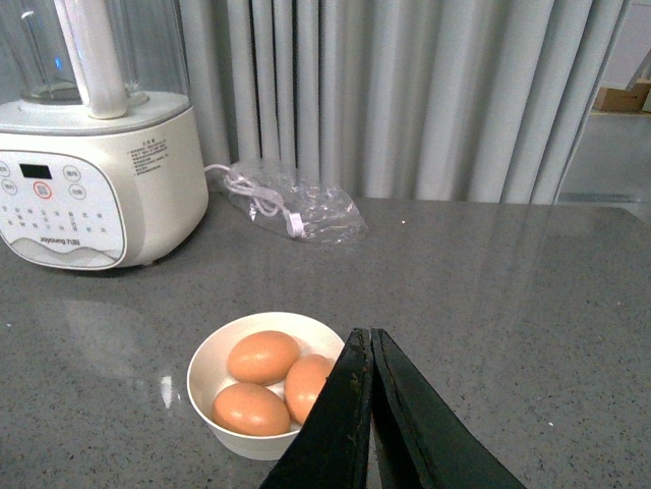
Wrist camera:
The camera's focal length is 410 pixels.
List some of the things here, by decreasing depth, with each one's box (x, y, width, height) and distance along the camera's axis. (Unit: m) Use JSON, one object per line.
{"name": "white power cord", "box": [204, 164, 100, 74], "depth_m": 0.613}
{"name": "clear plastic bag", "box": [218, 160, 150, 83], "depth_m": 0.599}
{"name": "white blender", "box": [0, 0, 208, 270], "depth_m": 0.387}
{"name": "brown egg", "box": [228, 331, 72, 54], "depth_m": 0.316}
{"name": "white bowl", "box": [187, 312, 157, 148], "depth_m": 0.310}
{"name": "brown egg", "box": [284, 355, 50, 70], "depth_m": 0.292}
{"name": "brown egg", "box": [212, 383, 79, 53], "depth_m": 0.273}

